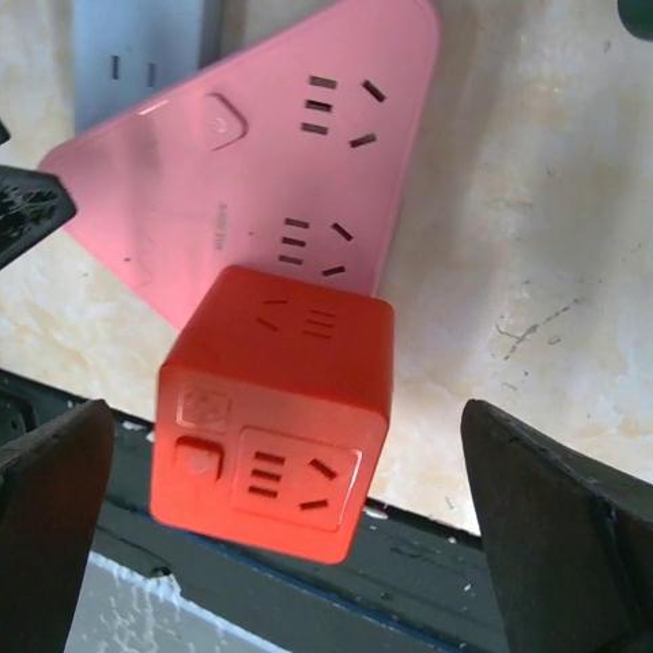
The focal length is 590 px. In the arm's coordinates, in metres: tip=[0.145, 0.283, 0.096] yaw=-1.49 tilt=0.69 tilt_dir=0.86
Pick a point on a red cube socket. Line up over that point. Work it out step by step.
Red cube socket: at (272, 407)
Going straight down, the gripper lands at: (288, 411)
Error right in the picture ~ -0.002 m
Error up in the picture ~ 0.003 m
Picture right, in the arm's axes = (cos(yaw), sin(yaw)) = (cos(-1.49), sin(-1.49)) = (0.081, -0.997)
Picture up, in the arm's axes = (-sin(yaw), cos(yaw)) = (0.997, 0.081)
Move = error right * picture right + error up * picture up = -0.002 * (0.081, -0.997) + 0.003 * (0.997, 0.081) = (0.003, 0.002) m
New position = tip + move = (0.145, 0.283) + (0.003, 0.002) = (0.148, 0.285) m
Length of the move = sqrt(0.003**2 + 0.002**2) = 0.004 m
Lined up before the move (within 0.02 m)? 0.004 < 0.02, so yes
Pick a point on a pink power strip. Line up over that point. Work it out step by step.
Pink power strip: at (245, 173)
Going straight down, the gripper lands at: (288, 411)
Error right in the picture ~ -0.038 m
Error up in the picture ~ 0.051 m
Picture right, in the arm's axes = (cos(yaw), sin(yaw)) = (cos(-1.49), sin(-1.49)) = (0.081, -0.997)
Picture up, in the arm's axes = (-sin(yaw), cos(yaw)) = (0.997, 0.081)
Move = error right * picture right + error up * picture up = -0.038 * (0.081, -0.997) + 0.051 * (0.997, 0.081) = (0.048, 0.042) m
New position = tip + move = (0.145, 0.283) + (0.048, 0.042) = (0.193, 0.325) m
Length of the move = sqrt(0.048**2 + 0.042**2) = 0.064 m
Lined up before the move (within 0.02 m)? 0.064 >= 0.02, so no
